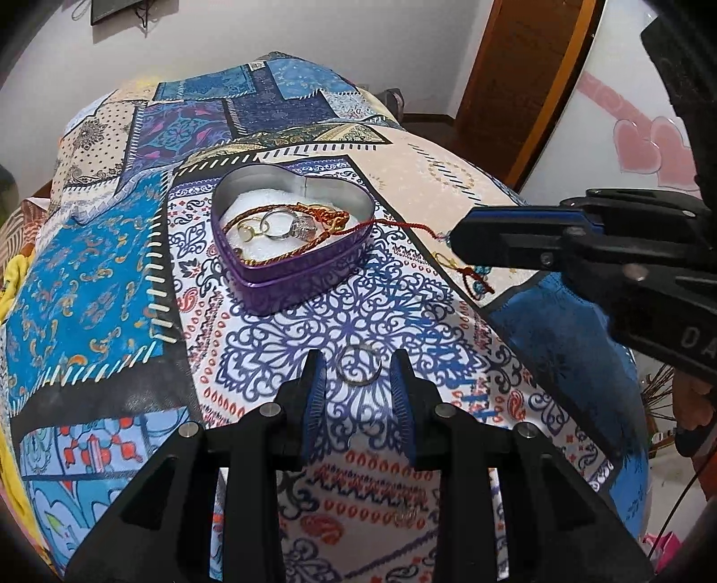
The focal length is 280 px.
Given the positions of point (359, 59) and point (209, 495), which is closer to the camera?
point (209, 495)

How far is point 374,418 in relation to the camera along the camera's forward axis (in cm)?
11.3

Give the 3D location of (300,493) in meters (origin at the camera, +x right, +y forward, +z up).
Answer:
(-0.025, 0.089, -0.084)

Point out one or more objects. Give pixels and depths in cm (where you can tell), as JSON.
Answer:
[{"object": "braided cord", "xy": [314, 215]}, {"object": "thin ring", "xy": [360, 366]}, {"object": "purple heart-shaped tin", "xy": [287, 274], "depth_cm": 12.5}, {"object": "patchwork bedspread", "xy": [112, 251]}]

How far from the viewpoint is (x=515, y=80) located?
117.0 centimetres

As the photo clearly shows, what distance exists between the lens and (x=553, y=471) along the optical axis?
4.6cm

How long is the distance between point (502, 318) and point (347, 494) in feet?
0.437

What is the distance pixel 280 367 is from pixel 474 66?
2234mm

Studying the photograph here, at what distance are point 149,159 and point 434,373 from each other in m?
0.469

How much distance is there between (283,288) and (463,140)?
2.146 meters

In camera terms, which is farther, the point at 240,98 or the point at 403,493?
the point at 240,98

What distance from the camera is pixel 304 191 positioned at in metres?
0.179

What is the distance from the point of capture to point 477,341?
143 millimetres

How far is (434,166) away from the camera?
0.914 ft

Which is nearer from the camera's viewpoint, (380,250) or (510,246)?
(510,246)

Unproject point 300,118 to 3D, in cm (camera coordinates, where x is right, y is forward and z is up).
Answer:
(-11.5, 45.1, 32.8)

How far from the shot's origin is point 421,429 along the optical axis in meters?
0.072

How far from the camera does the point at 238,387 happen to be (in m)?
0.113
